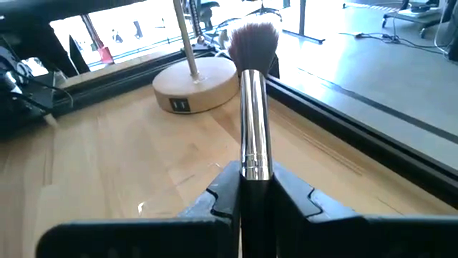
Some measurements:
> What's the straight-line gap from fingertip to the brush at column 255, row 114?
Approximately 2.7 centimetres
